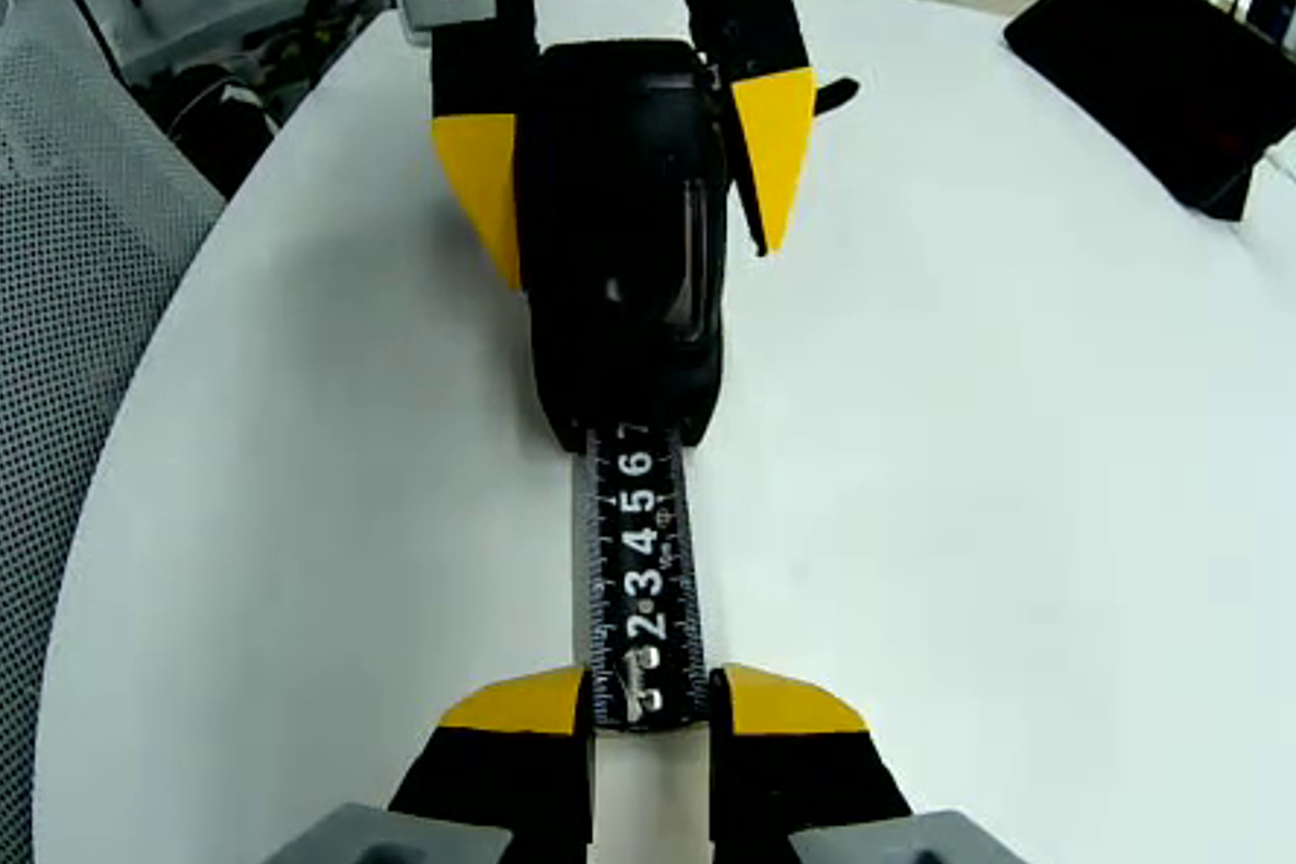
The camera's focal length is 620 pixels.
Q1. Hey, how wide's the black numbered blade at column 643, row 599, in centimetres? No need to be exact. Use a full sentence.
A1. The true width of the black numbered blade at column 643, row 599 is 2 centimetres.

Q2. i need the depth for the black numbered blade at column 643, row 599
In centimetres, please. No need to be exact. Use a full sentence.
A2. Relative to the camera, the black numbered blade at column 643, row 599 sits at a depth of 12 centimetres.

